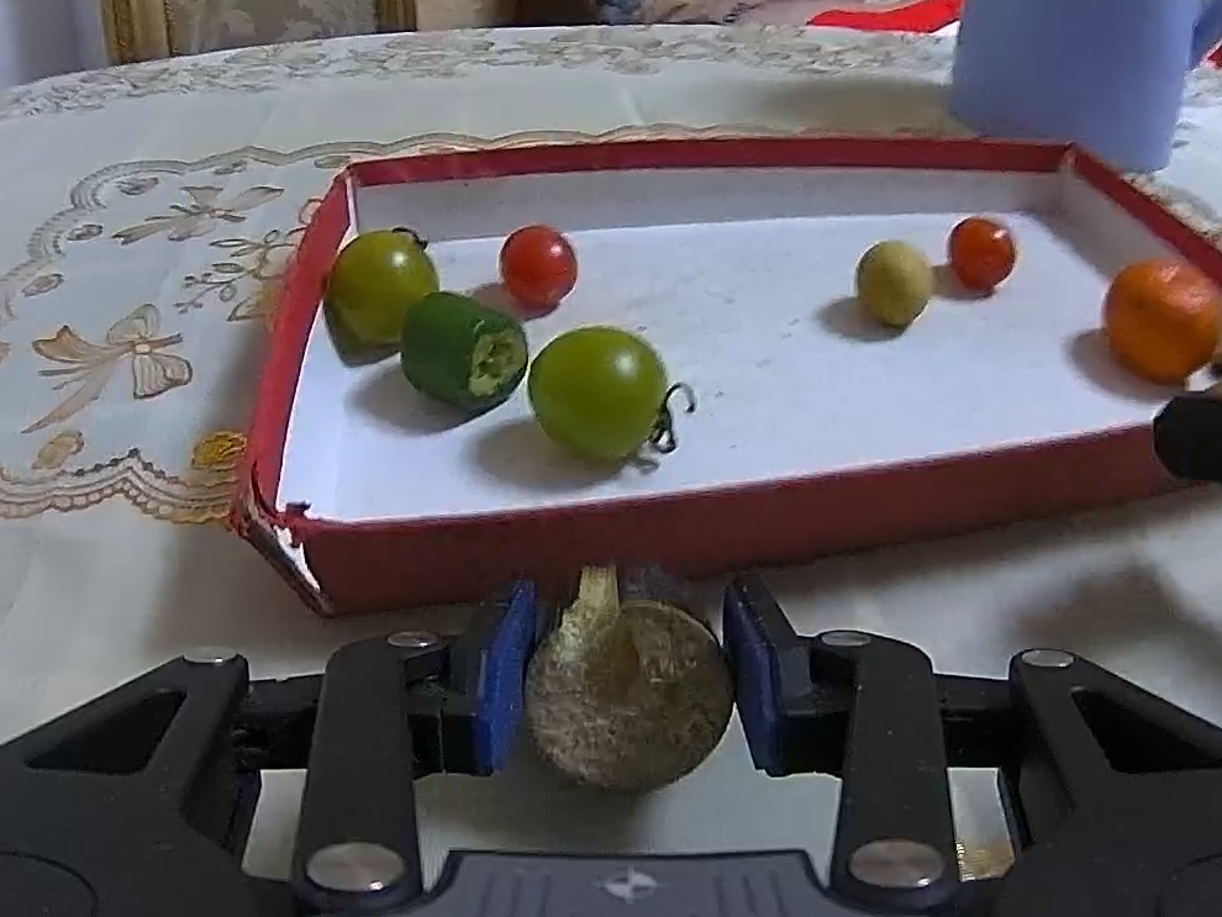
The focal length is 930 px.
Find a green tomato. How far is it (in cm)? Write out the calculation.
Pixel: (379, 273)
Edges: (344, 330), (414, 236)
Size in pixels = sqrt((414 - 344)^2 + (330 - 236)^2) = 117 px
Actual size ≈ 3.5 cm
Depth = focal length * actual size / size in pixels = 930 * 3.5 / 117 = 27.8 cm
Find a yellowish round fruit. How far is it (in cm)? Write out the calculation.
Pixel: (894, 279)
Edges: (871, 315), (916, 248)
Size in pixels = sqrt((916 - 871)^2 + (315 - 248)^2) = 81 px
Actual size ≈ 2.7 cm
Depth = focal length * actual size / size in pixels = 930 * 2.7 / 81 = 31.0 cm
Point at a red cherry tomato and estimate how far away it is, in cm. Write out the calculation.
Pixel: (537, 262)
Edges: (508, 236), (566, 294)
Size in pixels = sqrt((566 - 508)^2 + (294 - 236)^2) = 82 px
Actual size ≈ 2.7 cm
Depth = focal length * actual size / size in pixels = 930 * 2.7 / 82 = 30.6 cm
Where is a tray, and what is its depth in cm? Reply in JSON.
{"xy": [832, 435], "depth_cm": 25.1}
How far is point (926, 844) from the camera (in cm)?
6.2
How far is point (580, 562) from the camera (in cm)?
18.7
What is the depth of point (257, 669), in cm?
17.6
